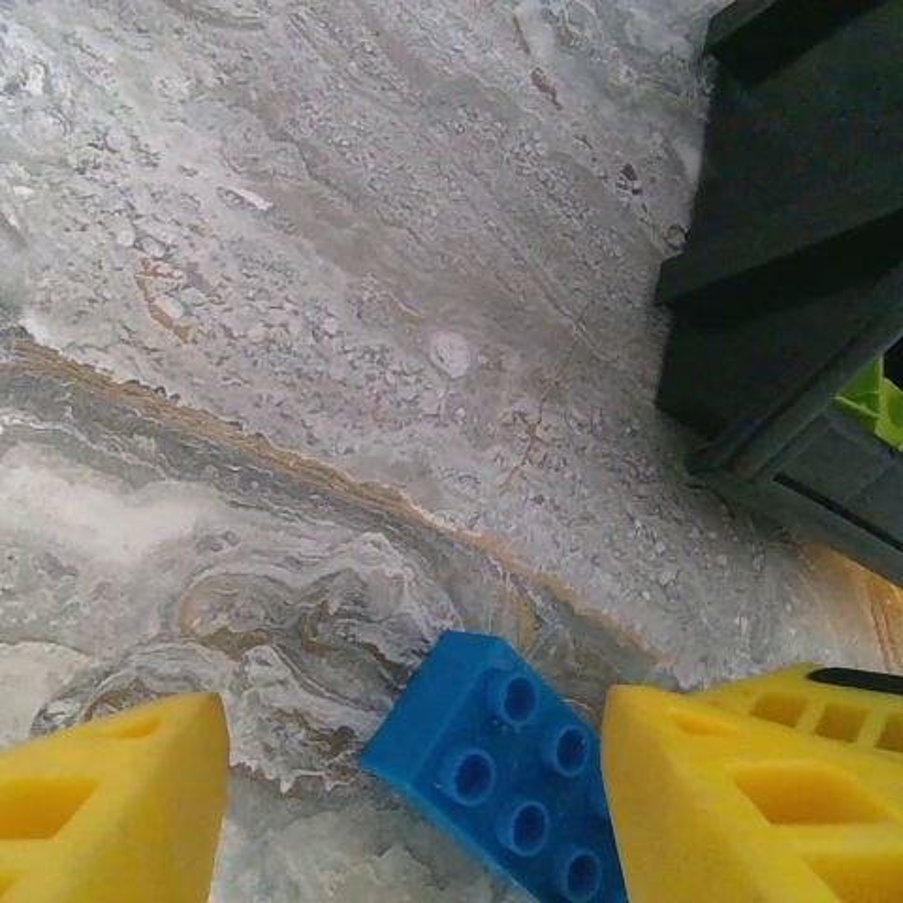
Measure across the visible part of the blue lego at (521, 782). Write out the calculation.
Real span ≈ 3.1 cm
Opposite edges: (469, 848), (575, 716)
Apparent span = √((575 − 469)² + (848 − 716)²) = 169 px
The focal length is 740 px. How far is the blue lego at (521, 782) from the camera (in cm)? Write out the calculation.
Depth = focal length × real span / apparent span = 740 × 3.1 / 169 = 13.6 cm
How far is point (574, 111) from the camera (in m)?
0.197
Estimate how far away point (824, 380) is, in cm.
14.6
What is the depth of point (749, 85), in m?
0.215
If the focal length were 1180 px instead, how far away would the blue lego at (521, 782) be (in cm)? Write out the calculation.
Depth = focal length × real span / apparent span = 1180 × 3.1 / 169 = 21.6 cm
